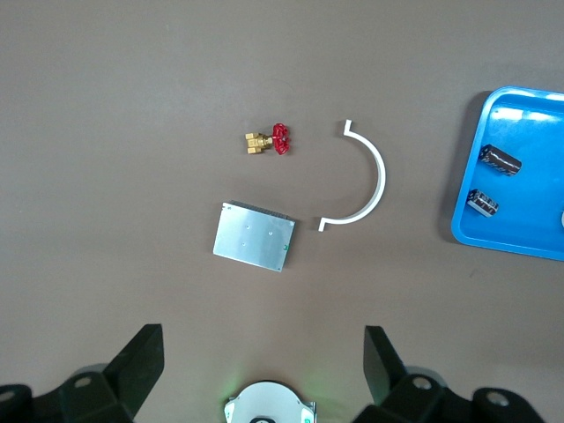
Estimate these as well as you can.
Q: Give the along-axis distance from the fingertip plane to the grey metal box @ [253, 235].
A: ~442 millimetres
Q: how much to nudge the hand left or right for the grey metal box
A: 46 millimetres to the left
